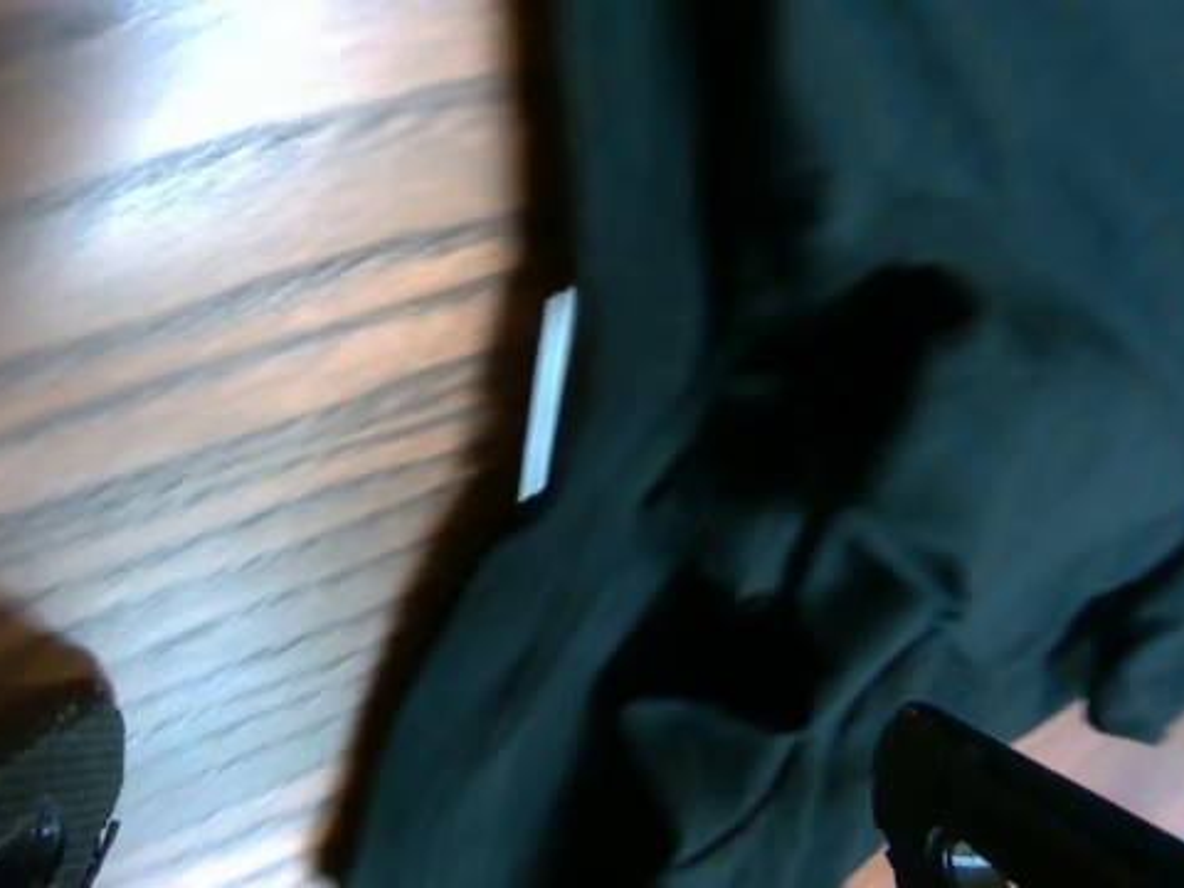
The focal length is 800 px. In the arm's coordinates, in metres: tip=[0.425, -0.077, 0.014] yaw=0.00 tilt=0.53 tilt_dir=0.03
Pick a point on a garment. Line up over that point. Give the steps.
Garment: at (918, 492)
Going straight down, the gripper lands at: (402, 611)
Error right in the image ≈ 0.090 m
Error up in the image ≈ 0.005 m
Image right, in the arm's axes = (cos(yaw), sin(yaw)) = (cos(0.00), sin(0.00)) = (1.000, 0.000)
Image up, in the arm's axes = (-sin(yaw), cos(yaw)) = (0.000, 1.000)
Move = error right × image right + error up × image up = 0.090 × (1.000, 0.000) + 0.005 × (0.000, 1.000) = (0.090, 0.005) m
Target = tip + move = (0.425, -0.077) + (0.090, 0.005) = (0.515, -0.072) m
Length of the move = √(0.090² + 0.005²) = 0.090 m
Lined up before moving (within 0.02 m)? 0.090 ≥ 0.02, so no
